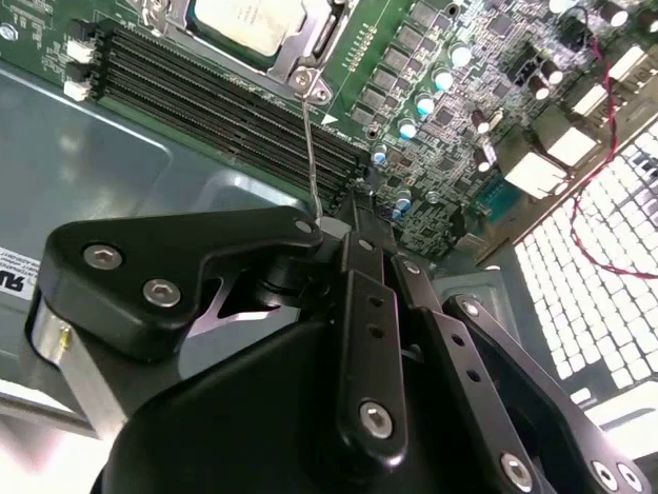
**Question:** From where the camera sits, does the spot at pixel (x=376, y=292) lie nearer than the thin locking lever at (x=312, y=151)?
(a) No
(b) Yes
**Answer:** b

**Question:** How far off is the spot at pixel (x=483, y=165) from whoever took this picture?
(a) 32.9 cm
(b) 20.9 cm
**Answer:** b

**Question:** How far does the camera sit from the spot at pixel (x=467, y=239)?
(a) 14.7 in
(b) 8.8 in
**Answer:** b

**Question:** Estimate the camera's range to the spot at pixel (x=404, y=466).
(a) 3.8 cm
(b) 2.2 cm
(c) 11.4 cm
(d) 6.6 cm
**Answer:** d

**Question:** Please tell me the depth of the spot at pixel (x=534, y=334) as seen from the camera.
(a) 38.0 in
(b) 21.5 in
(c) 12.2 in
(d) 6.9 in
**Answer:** d

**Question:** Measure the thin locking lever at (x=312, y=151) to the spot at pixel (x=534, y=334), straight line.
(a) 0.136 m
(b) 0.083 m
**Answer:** a

